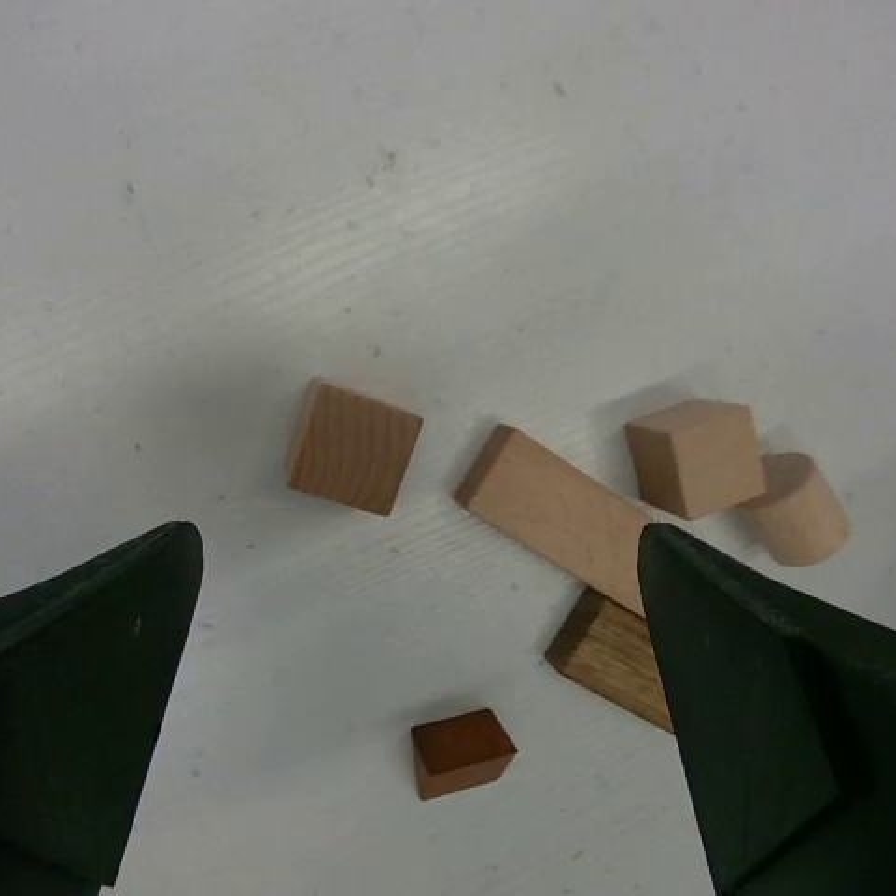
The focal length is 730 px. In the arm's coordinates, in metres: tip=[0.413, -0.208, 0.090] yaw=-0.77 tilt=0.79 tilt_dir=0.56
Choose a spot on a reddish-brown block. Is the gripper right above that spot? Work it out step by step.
Reddish-brown block: at (465, 751)
Spot straight below the gripper: (361, 511)
Gap right in the picture ~ 0.031 m
Gap up in the picture ~ -0.078 m
Picture right, in the arm's axes = (cos(yaw), sin(yaw)) = (cos(-0.77), sin(-0.77)) = (0.718, -0.696)
Picture up, in the arm's axes = (-sin(yaw), cos(yaw)) = (0.696, 0.718)
Move = gap right * picture right + gap up * picture up = 0.031 * (0.718, -0.696) + (-0.078) * (0.696, 0.718) = (-0.032, -0.078) m
New position = tip + move = (0.413, -0.208) + (-0.032, -0.078) = (0.381, -0.286) m
Distance to move = sqrt((-0.032)**2 + (-0.078)**2) = 0.084 m
Lined up (within 0.02 m)? 0.084 >= 0.02, so no
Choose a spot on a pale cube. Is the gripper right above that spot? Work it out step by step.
Pale cube: at (699, 460)
Spot straight below the gripper: (361, 511)
Gap right in the picture ~ 0.098 m
Gap up in the picture ~ 0.017 m
Picture right, in the arm's axes = (cos(yaw), sin(yaw)) = (cos(-0.77), sin(-0.77)) = (0.718, -0.696)
Picture up, in the arm's axes = (-sin(yaw), cos(yaw)) = (0.696, 0.718)
Move = gap right * picture right + gap up * picture up = 0.098 * (0.718, -0.696) + 0.017 * (0.696, 0.718) = (0.082, -0.056) m
New position = tip + move = (0.413, -0.208) + (0.082, -0.056) = (0.495, -0.264) m
Distance to move = sqrt(0.082**2 + (-0.056)**2) = 0.099 m
Lined up (within 0.02 m)? 0.099 >= 0.02, so no
